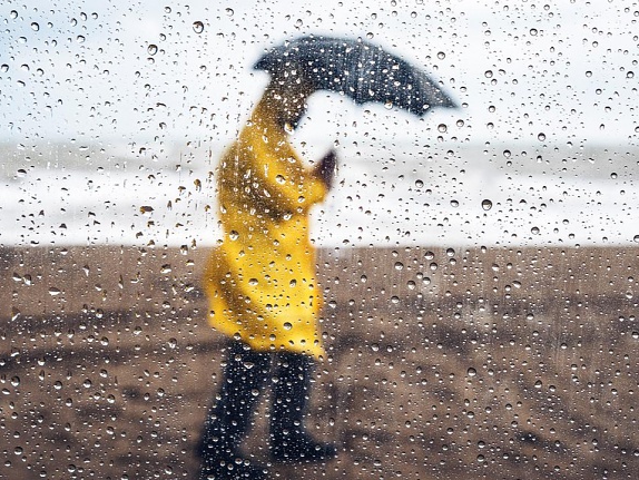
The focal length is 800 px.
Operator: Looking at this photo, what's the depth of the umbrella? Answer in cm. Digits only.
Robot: 333
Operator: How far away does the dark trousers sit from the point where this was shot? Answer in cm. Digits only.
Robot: 340
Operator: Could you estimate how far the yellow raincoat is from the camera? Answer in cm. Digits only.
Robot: 336
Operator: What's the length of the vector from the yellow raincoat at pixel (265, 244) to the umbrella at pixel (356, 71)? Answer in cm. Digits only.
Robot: 82
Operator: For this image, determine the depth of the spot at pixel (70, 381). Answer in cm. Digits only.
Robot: 341
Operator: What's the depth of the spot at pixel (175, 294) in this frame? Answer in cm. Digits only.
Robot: 337
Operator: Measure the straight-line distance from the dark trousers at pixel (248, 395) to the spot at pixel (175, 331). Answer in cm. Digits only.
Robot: 42
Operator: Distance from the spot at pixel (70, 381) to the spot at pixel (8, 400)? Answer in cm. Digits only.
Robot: 29
